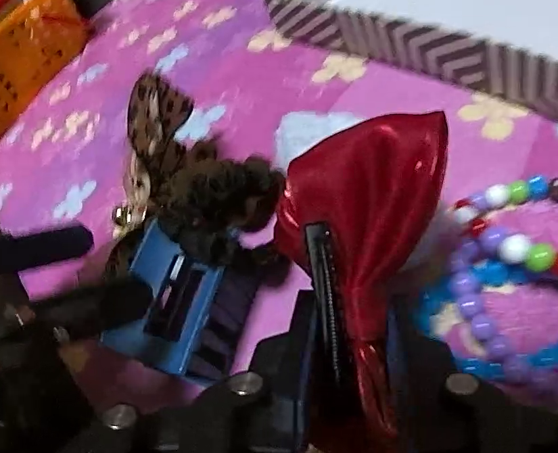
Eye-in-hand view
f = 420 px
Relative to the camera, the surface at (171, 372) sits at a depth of 14.7 cm.
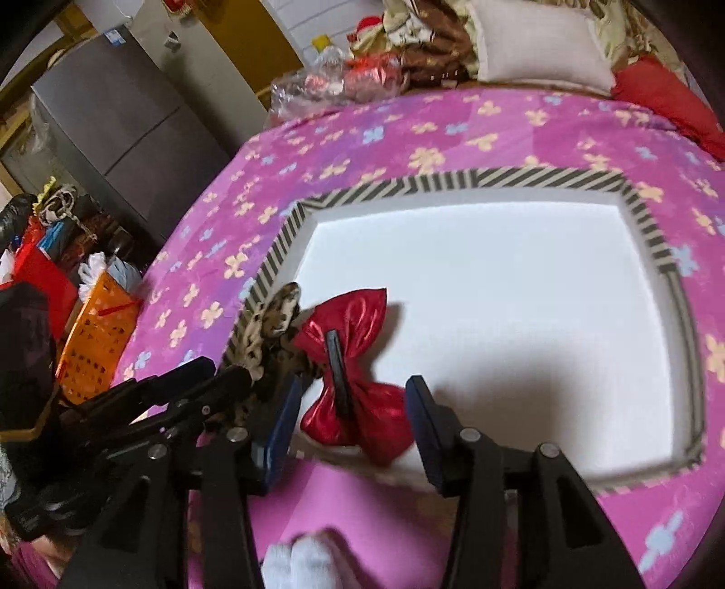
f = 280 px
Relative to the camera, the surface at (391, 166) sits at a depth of 31.4 cm.
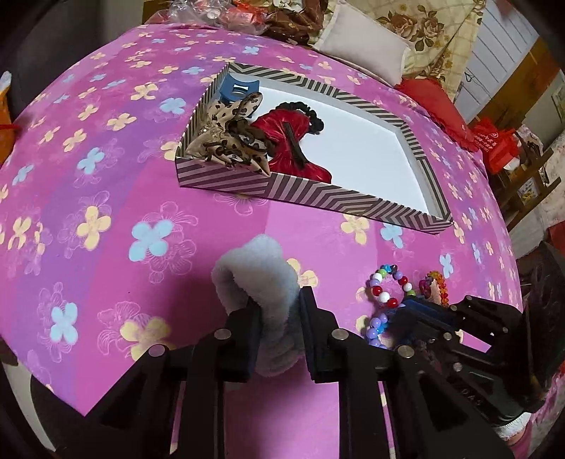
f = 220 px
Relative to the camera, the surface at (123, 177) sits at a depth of 16.2 cm.
